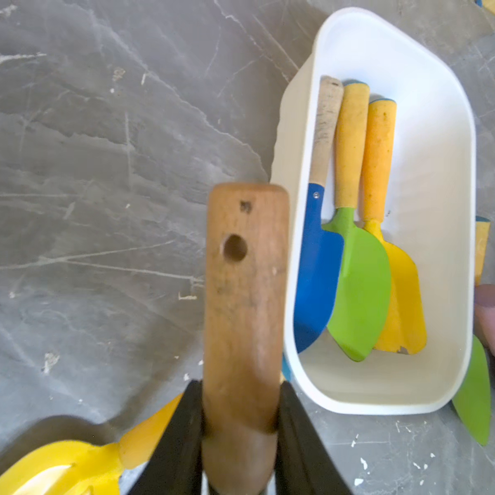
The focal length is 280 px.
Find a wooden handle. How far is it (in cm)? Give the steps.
Position in the image: (247, 208)
Edge pixels: (204, 338), (282, 340)
Size in the image = √((282 - 204)² + (340 - 338)²) = 78 px
True size ≈ 2.1 cm
Distance = focal length × true size / size in the image = 280 × 2.1 / 78 = 7.5 cm
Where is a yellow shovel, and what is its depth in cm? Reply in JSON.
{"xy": [404, 334], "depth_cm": 21.5}
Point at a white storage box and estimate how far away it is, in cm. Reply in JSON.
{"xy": [362, 48], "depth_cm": 21.2}
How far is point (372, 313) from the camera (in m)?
0.21
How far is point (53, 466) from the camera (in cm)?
15.0
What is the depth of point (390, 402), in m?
0.17
